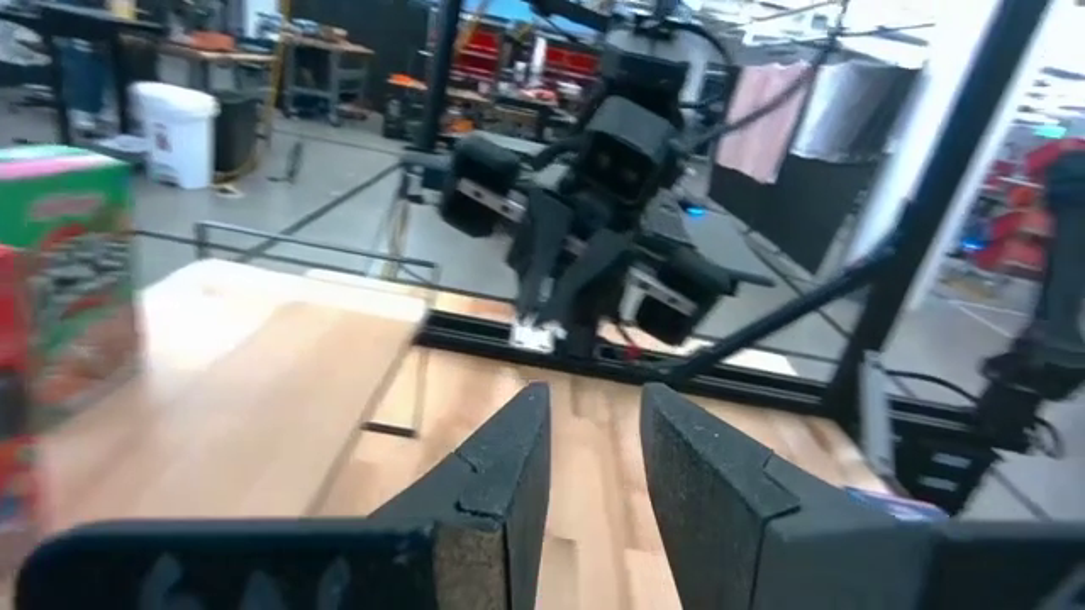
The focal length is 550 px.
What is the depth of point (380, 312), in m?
0.44
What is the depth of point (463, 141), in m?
0.33
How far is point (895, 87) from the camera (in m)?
3.81
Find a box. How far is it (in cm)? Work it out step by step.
Location: (65, 209)
Edges: (61, 146), (76, 410)
Span in pixels = sqrt((76 - 61)^2 + (410 - 146)^2) = 264 px
Real span: about 12.8 cm
Depth = focal length * real span / span in pixels = 550 * 12.8 / 264 = 26.7 cm
